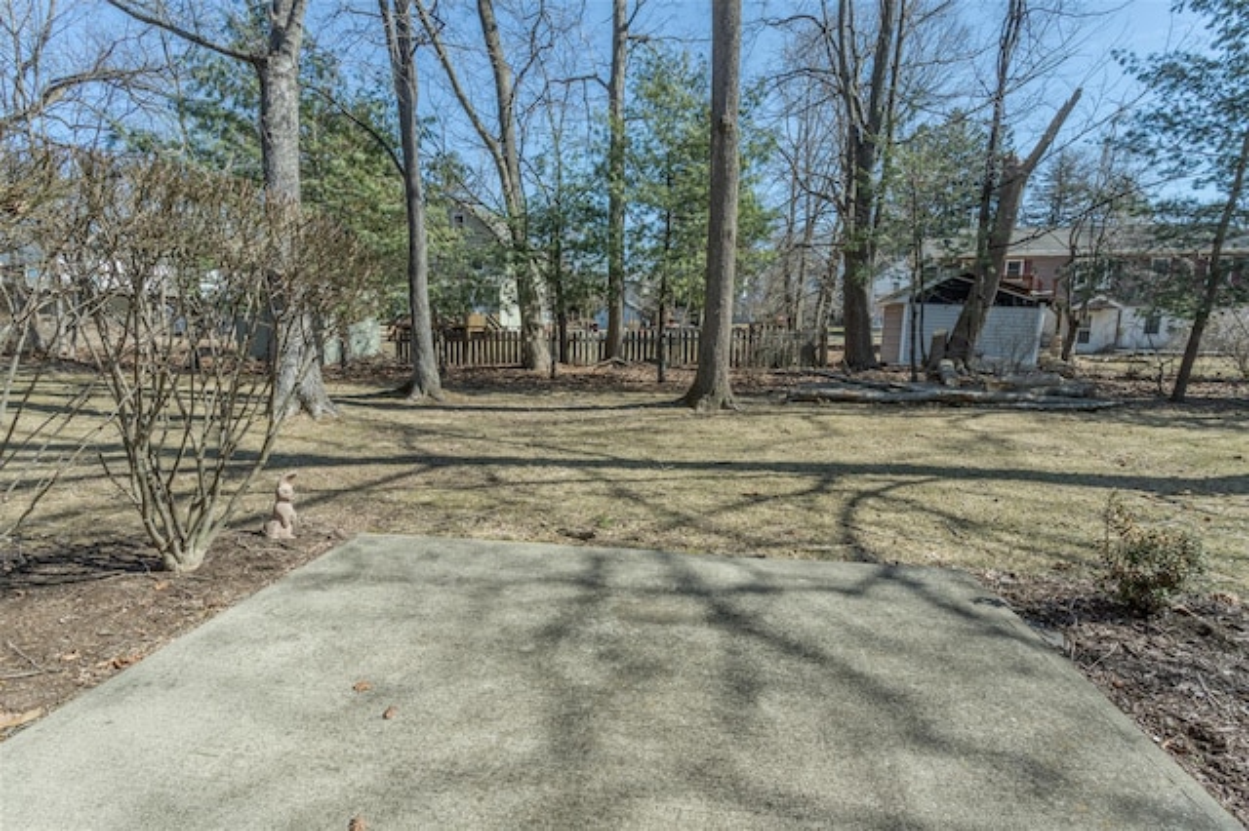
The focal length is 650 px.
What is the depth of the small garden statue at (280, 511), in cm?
377.5
